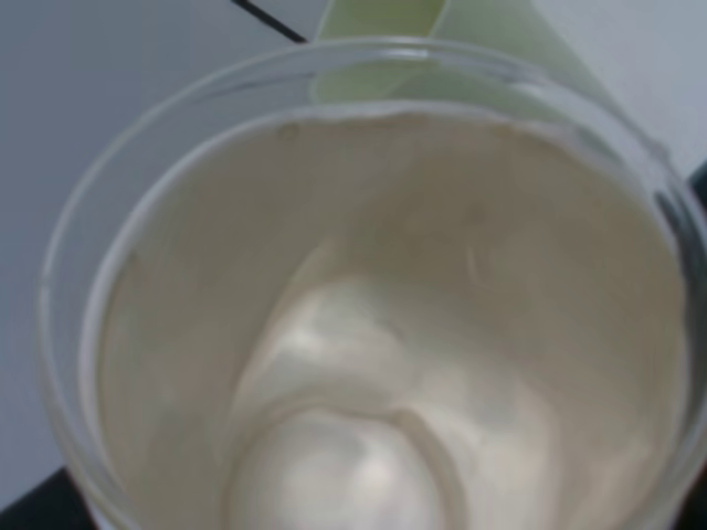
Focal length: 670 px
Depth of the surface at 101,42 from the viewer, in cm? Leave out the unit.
34.0
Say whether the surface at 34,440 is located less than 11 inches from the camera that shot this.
Nope.
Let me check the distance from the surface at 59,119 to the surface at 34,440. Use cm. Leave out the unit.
22.3
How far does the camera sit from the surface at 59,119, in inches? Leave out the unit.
13.8
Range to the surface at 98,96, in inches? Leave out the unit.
13.7
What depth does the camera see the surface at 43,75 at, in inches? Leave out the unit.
13.6
